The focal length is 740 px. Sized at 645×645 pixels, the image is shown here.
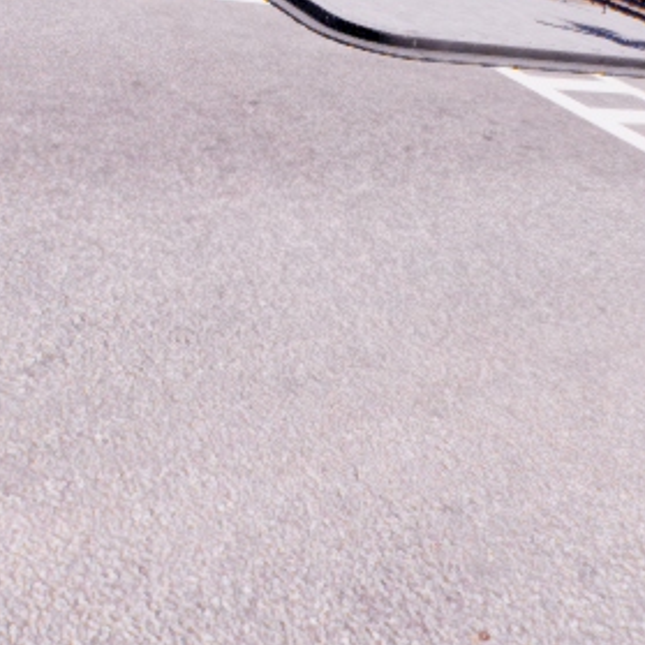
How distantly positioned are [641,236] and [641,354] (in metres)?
2.22

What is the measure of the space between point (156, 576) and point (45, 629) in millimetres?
435

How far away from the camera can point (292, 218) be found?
587 cm

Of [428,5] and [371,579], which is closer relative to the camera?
[371,579]

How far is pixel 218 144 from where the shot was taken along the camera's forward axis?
6.80 meters

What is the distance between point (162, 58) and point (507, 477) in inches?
265

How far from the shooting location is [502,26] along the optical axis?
44.9 ft

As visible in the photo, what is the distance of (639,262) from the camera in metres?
6.51

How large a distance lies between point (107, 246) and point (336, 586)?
2.81 metres

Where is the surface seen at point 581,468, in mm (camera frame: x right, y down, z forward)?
(1416, 765, 4142)

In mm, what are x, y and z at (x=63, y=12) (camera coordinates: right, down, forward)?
(-3409, -4110, 9367)

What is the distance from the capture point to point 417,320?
502 centimetres

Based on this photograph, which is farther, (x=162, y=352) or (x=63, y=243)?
(x=63, y=243)

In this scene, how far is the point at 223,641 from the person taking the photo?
9.70 feet

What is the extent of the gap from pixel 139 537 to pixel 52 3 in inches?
344

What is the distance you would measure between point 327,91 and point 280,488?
6.38 m

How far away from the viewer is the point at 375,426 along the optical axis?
13.4 ft

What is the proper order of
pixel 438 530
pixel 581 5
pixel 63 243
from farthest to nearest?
pixel 581 5 → pixel 63 243 → pixel 438 530

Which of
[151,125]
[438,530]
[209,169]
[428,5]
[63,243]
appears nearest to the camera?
[438,530]

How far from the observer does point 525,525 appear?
372 centimetres

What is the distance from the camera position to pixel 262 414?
3979mm

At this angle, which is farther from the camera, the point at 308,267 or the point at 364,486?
the point at 308,267

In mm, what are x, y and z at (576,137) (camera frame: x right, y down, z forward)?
(3332, -2442, 9348)
